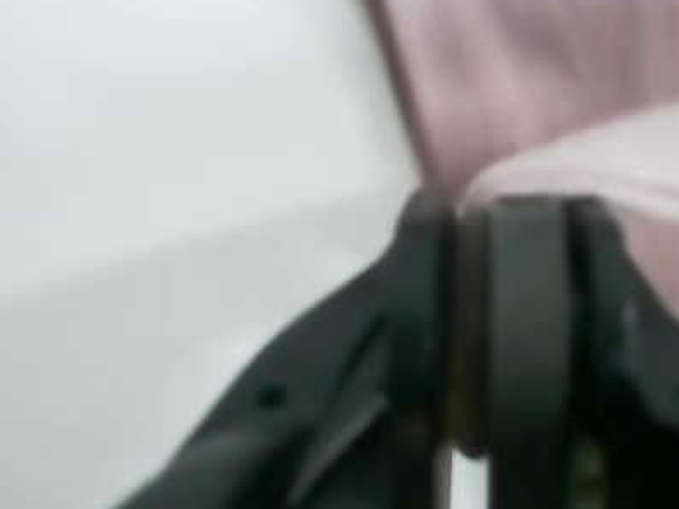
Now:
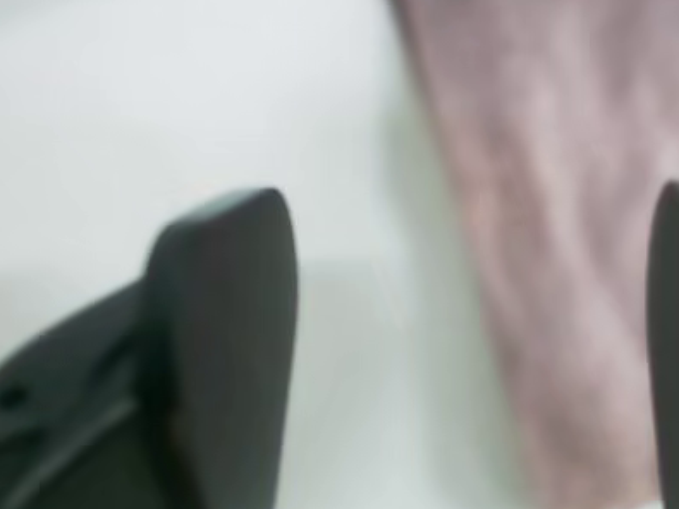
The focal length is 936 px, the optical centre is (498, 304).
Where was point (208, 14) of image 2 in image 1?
hidden
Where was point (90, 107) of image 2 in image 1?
hidden
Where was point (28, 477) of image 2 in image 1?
on the gripper
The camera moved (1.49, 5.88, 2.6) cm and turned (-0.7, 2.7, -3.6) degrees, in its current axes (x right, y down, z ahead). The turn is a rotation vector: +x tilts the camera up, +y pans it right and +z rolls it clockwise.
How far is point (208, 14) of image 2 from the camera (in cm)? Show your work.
Same point in image 1: hidden, so can't triangulate
Estimated depth ≈ 17.6 cm
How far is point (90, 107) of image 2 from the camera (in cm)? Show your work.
Same point in image 1: hidden, so can't triangulate
Estimated depth ≈ 18.3 cm
